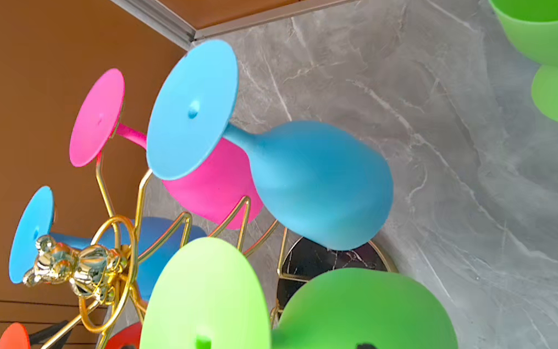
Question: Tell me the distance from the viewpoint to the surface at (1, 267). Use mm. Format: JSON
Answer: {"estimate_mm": 656}

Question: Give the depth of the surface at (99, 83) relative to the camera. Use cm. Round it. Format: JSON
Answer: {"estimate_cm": 29}

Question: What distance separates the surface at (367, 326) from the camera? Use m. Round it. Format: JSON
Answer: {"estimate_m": 0.19}

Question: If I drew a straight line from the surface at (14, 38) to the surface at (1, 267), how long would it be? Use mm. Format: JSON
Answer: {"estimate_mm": 399}

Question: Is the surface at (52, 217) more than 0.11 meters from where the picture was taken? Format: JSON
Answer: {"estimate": true}

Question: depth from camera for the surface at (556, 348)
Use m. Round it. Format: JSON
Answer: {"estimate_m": 0.33}

